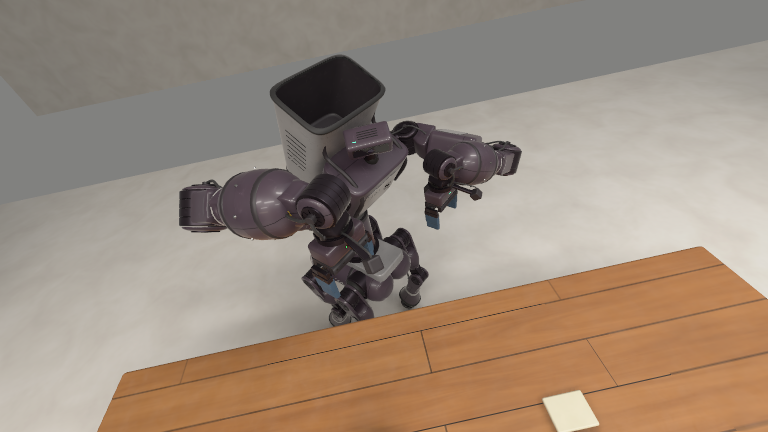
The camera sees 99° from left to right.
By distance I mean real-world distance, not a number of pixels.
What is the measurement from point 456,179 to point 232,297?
193.2 cm

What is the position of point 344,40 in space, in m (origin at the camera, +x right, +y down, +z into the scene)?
(-0.766, -3.402, 6.364)

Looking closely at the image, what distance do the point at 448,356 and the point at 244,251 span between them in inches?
81.71

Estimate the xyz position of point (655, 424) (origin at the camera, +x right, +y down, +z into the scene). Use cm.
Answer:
(62.3, 47.8, 75.3)

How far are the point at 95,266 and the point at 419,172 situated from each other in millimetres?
2847

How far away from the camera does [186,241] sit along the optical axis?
277.8 cm

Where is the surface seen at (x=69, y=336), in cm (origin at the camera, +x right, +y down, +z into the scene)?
(-211.8, 81.1, 221.1)

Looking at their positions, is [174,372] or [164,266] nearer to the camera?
[174,372]

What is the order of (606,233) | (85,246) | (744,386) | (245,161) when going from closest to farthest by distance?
(744,386) → (606,233) → (85,246) → (245,161)

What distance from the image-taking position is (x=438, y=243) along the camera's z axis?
2319 mm

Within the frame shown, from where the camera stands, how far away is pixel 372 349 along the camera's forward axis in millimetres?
992

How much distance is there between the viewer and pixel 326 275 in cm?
55.6

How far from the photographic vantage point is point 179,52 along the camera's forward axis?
19.981 ft

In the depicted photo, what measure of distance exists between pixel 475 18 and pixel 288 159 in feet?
22.269

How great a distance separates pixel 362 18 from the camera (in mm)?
6172

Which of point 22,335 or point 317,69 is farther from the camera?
point 22,335

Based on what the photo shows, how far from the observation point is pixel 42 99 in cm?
625.3

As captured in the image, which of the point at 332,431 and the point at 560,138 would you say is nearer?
the point at 332,431

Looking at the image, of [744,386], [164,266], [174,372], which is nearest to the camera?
[744,386]

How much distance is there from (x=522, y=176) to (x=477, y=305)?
198.4cm

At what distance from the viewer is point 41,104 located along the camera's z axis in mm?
6305

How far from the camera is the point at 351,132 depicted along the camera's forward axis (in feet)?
3.229

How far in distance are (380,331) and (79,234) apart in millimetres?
3549
